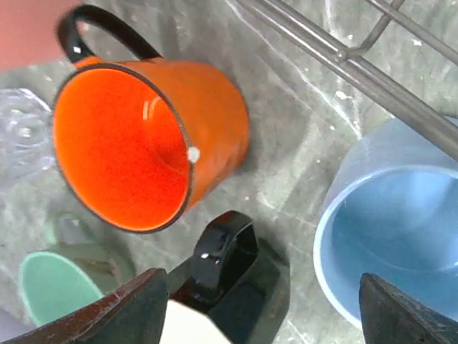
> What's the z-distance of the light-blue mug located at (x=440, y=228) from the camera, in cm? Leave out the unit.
25.5
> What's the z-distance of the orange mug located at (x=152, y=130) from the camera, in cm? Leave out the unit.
29.1
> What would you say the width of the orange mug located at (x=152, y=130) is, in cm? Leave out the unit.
9.6
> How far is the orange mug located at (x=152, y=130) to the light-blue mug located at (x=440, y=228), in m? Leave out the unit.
0.197
